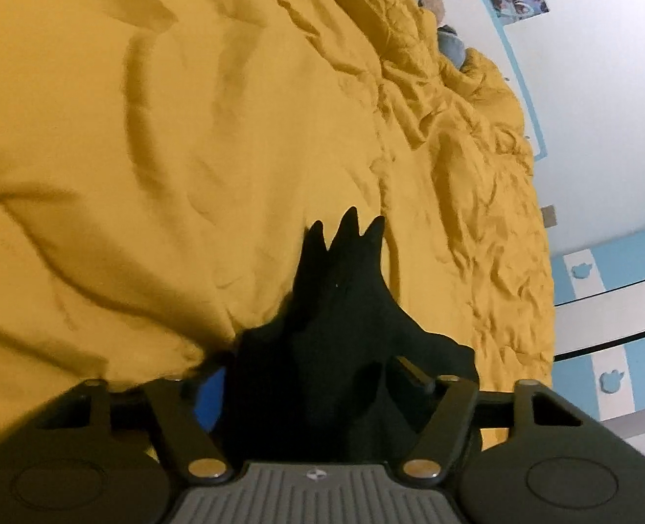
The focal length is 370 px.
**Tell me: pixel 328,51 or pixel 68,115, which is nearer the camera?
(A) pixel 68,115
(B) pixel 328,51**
A

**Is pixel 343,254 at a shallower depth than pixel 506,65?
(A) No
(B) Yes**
B

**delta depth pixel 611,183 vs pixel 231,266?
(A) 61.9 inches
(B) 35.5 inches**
A

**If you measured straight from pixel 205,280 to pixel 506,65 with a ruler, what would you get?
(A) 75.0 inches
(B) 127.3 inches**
A

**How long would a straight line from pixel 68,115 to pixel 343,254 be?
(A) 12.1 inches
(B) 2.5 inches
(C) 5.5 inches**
C

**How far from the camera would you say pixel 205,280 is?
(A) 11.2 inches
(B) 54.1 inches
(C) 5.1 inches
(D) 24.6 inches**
C

